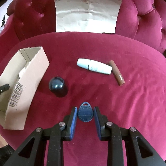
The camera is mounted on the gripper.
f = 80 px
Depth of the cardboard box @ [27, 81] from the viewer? Depth: 5.8 inches.
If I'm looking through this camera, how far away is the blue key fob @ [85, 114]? About 4.6 inches.
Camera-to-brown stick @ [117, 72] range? 7.3 inches from the camera.
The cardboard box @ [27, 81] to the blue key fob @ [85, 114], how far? Somewhere around 5.7 inches.
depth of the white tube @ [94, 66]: It's roughly 7.4 inches from the lens.
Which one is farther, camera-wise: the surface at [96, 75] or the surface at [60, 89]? The surface at [96, 75] sits farther back.
